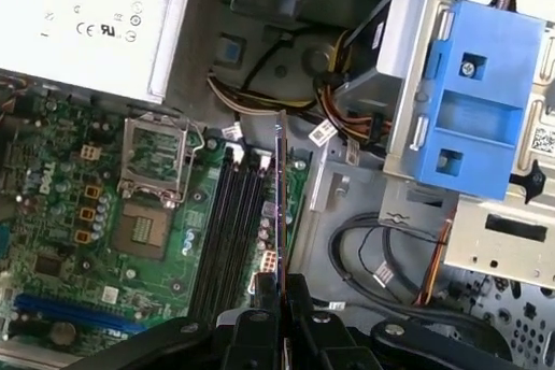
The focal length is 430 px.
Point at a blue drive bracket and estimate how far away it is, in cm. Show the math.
Position in the image: (473, 91)
Edges: (450, 188), (495, 9)
Size in the image = √((495 − 450)² + (188 − 9)²) = 185 px
Physical size ≈ 8.1 cm
Distance = focal length × physical size ÷ size in the image = 430 × 8.1 ÷ 185 = 18.8 cm
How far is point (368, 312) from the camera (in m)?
0.35
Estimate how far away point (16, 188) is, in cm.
34.1
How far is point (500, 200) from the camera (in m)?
0.19
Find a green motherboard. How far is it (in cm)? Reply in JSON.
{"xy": [98, 241], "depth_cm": 34.2}
